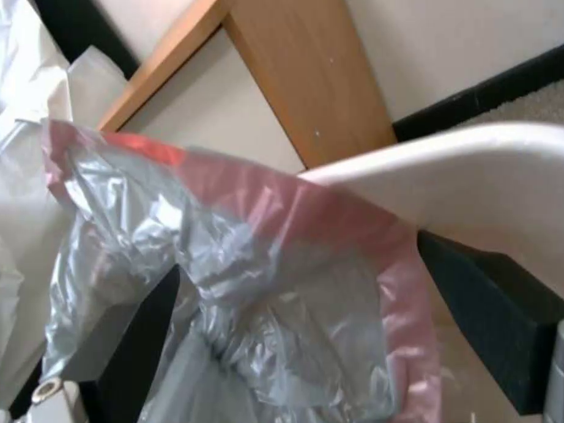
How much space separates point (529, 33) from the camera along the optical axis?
49.6 cm

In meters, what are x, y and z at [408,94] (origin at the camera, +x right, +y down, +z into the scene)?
(0.260, -0.181, 0.610)

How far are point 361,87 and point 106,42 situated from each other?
581 millimetres

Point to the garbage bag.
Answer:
[260, 264]

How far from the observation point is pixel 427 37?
537 mm

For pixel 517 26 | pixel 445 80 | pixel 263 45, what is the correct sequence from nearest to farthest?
pixel 263 45, pixel 517 26, pixel 445 80

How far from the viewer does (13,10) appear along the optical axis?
55.1cm

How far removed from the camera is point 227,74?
0.978 ft

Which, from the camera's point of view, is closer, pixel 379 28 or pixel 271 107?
pixel 271 107

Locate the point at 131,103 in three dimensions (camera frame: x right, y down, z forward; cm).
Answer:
(-17.0, -9.1, 33.0)

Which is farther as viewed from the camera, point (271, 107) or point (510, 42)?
point (510, 42)

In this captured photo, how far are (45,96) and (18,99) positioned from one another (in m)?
0.060

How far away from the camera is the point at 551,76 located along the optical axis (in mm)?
520

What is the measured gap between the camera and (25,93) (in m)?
0.539

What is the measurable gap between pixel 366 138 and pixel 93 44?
62.3 centimetres

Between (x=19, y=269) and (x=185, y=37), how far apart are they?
41.9 centimetres

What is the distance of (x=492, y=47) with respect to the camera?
1.707 ft

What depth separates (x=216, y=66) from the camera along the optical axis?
11.66 inches
